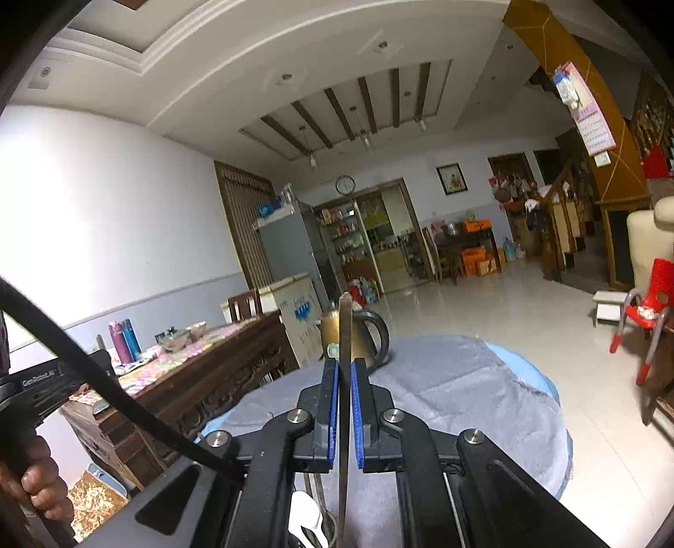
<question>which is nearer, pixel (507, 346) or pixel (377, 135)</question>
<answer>pixel (507, 346)</answer>
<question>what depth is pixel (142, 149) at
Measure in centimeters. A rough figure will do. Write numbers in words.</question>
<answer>one hundred forty-four centimetres</answer>
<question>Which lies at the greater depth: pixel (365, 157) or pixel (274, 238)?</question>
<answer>pixel (365, 157)</answer>
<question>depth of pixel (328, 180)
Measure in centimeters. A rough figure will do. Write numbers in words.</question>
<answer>four hundred fifty-seven centimetres</answer>
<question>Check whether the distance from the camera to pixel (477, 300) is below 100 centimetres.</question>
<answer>no</answer>
